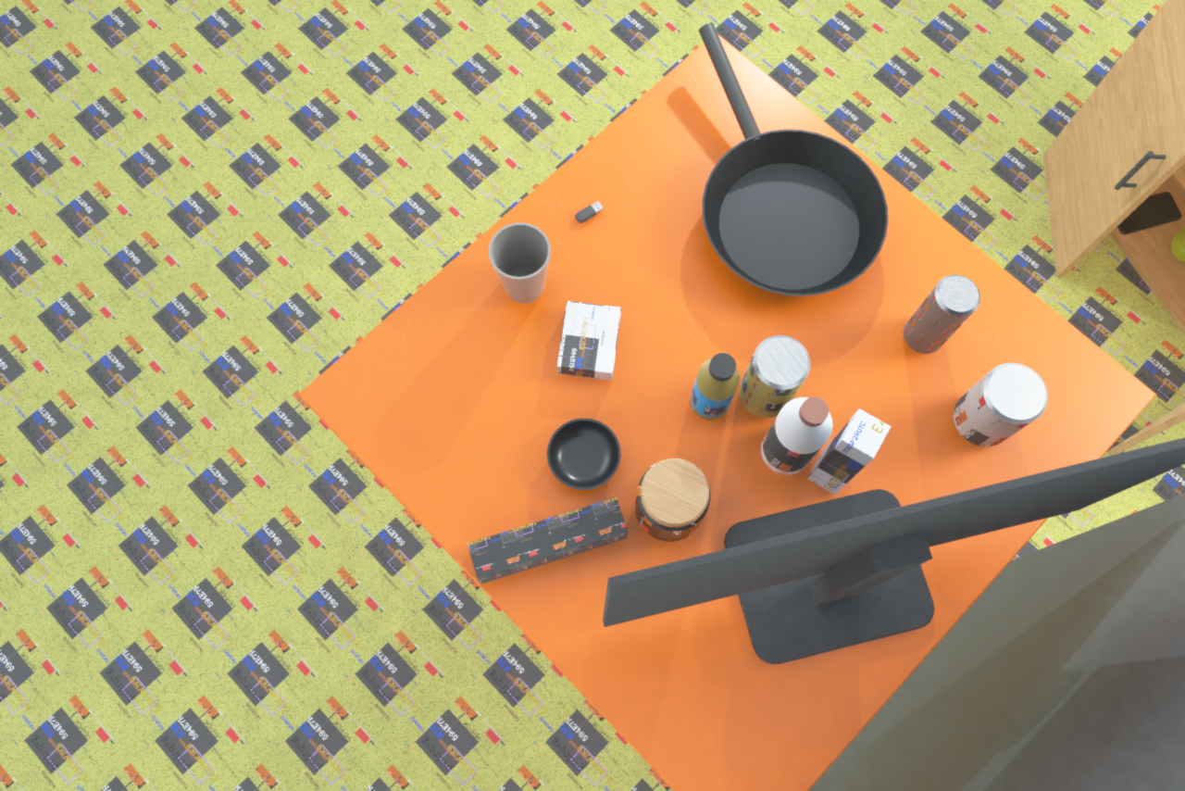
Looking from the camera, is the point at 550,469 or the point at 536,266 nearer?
the point at 550,469

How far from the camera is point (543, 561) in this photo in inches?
47.15

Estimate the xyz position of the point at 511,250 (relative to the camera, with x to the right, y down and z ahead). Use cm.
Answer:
(-10.2, -18.3, 128.9)

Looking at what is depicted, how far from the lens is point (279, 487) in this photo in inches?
82.26

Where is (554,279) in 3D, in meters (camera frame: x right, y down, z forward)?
(-0.050, -0.152, 1.331)

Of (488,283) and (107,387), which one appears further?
(107,387)

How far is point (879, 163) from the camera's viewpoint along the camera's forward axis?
7.628ft

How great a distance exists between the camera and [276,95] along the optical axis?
2374 millimetres

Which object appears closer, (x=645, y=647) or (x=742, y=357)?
(x=645, y=647)

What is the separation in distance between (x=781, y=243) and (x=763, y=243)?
24 millimetres

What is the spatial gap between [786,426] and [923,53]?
5.368 ft

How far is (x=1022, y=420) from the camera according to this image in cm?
116.1

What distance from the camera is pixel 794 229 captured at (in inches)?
53.15

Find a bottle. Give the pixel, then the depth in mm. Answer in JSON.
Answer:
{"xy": [796, 434], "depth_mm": 1128}

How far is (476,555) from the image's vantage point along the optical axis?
1180 mm

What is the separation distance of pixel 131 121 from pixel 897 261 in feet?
6.023

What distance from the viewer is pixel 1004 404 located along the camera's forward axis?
1.166 metres

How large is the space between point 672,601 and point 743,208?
1.910ft
